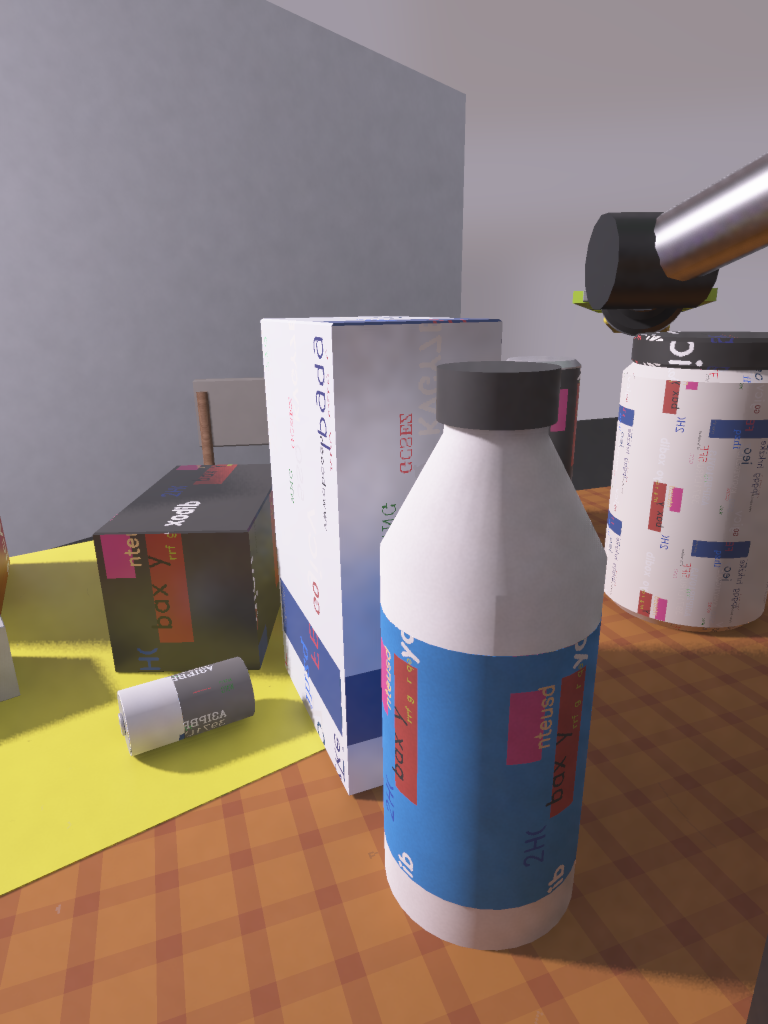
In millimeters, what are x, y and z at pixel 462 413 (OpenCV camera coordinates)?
(18, -23, 146)

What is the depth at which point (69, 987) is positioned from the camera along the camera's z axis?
0.545 feet

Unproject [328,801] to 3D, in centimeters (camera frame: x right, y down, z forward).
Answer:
(-2.0, 10.5, 22.7)

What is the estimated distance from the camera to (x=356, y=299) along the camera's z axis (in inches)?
162.47

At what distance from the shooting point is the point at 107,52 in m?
2.639

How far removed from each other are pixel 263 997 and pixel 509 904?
6.8 cm

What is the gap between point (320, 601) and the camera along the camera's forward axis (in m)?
0.229

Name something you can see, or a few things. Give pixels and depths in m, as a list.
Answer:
- box (192, 570): 0.291 m
- bottle (488, 664): 0.146 m

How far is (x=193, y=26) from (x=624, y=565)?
357.9 centimetres

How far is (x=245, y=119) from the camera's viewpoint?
322.2 cm

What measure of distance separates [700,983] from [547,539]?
128 mm

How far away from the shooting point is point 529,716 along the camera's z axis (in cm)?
15.1

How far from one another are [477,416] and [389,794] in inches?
4.40

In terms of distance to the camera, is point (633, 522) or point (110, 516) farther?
point (110, 516)

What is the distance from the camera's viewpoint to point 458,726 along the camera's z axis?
15.4 centimetres

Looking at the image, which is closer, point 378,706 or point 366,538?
point 366,538

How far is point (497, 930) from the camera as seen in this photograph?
6.76 inches

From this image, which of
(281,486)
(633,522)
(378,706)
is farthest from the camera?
(633,522)
